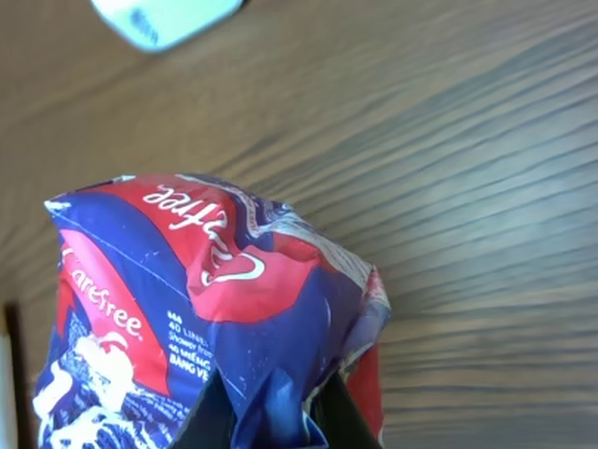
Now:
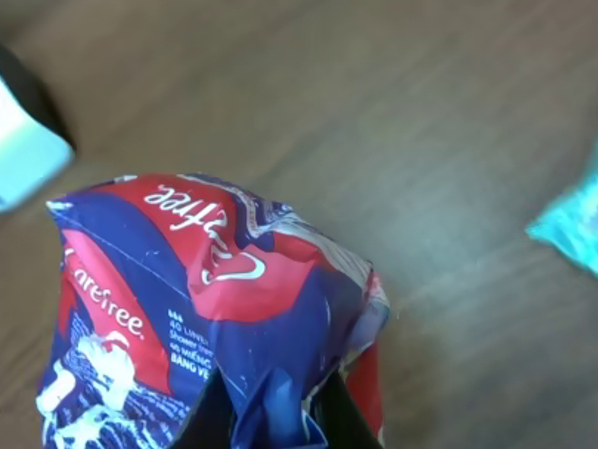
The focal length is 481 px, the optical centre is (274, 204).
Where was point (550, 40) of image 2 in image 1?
out of view
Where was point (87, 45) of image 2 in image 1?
out of view
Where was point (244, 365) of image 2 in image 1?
on the gripper
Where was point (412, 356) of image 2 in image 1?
out of view
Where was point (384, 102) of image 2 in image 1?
out of view
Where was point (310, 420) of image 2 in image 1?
on the gripper
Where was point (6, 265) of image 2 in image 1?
[149, 110]
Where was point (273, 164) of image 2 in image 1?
[494, 68]
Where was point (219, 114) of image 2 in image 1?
out of view
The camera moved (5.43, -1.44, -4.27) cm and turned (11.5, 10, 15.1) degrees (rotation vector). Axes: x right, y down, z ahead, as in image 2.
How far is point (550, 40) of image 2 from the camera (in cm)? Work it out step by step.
Same point in image 1: out of view, so can't triangulate
Depth ≈ 27.7 cm
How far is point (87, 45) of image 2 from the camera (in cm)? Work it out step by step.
Same point in image 1: out of view, so can't triangulate
Depth ≈ 40.7 cm
